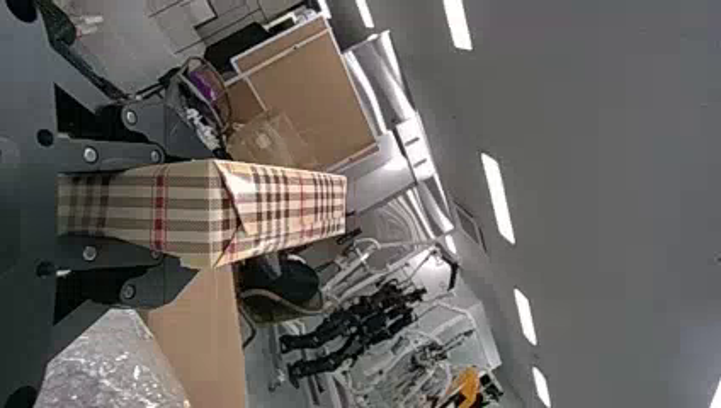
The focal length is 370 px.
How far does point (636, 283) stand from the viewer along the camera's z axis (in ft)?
8.96

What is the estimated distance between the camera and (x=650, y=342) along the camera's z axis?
2.88 metres

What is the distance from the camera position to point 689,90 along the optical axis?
1.78 m

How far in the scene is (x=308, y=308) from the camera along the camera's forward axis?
2046mm

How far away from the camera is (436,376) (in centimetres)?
465.6

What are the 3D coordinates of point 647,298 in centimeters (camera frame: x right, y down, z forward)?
(207.5, 70.8, 269.6)

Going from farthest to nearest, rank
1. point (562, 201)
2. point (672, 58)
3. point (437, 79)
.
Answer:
1. point (437, 79)
2. point (562, 201)
3. point (672, 58)

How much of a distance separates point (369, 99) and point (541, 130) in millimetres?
2934

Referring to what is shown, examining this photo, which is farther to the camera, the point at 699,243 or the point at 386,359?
the point at 386,359

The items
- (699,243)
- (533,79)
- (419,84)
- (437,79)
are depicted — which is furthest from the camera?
(419,84)

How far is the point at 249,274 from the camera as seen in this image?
1856 millimetres

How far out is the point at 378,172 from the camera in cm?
550.8

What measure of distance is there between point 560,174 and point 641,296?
1086mm

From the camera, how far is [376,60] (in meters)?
5.33

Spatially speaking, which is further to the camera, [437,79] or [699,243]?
[437,79]

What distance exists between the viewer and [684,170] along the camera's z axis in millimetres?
1983

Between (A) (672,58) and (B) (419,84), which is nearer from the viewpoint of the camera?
(A) (672,58)

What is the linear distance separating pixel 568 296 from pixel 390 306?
1985 mm

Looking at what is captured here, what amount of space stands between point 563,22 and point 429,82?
2.33 m

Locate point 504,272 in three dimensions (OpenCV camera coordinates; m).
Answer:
(1.918, 0.975, 5.101)

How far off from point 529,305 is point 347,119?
3377mm

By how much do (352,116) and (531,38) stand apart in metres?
1.62

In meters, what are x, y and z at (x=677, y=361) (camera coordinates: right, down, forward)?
(2.300, 1.172, 2.702)
